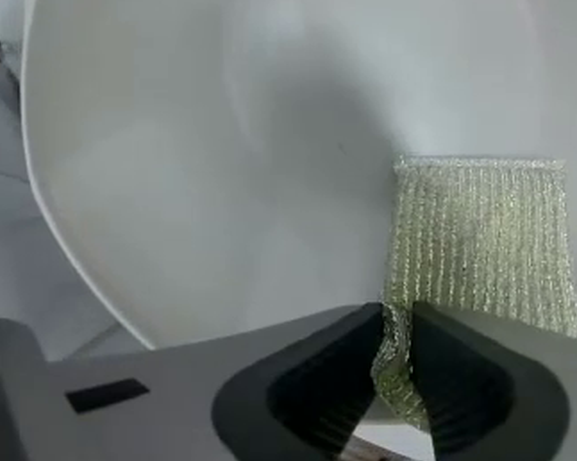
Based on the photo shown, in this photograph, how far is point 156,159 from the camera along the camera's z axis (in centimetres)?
15.1

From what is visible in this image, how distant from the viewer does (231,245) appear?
0.160 m

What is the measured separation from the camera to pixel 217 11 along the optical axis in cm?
12.7

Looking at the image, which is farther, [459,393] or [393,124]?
[393,124]

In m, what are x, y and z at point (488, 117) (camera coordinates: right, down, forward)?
(0.104, -0.059, 0.109)

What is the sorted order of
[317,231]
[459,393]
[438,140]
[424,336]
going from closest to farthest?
[459,393], [424,336], [438,140], [317,231]

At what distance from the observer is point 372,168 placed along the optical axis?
0.136 metres

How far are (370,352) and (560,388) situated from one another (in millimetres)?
72

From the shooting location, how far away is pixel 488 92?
0.105 metres

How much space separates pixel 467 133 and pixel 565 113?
62 millimetres

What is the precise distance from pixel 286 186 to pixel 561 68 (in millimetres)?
172

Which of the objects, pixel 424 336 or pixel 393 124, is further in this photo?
pixel 393 124

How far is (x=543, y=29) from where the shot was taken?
0.246 ft

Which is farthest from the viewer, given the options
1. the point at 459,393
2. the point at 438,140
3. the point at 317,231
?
the point at 317,231

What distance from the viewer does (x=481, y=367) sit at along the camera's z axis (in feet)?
0.190

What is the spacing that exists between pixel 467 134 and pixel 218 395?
5.82 inches

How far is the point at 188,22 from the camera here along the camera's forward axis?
0.129 metres

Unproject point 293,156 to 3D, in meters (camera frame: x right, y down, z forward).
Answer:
(0.002, -0.039, 0.147)

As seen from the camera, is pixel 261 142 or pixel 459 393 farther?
pixel 261 142

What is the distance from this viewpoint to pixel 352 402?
96 mm

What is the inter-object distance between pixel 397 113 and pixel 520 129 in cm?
7.3

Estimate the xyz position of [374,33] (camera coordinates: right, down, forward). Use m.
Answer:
(0.038, -0.103, 0.114)

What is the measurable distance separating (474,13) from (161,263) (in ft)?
0.735
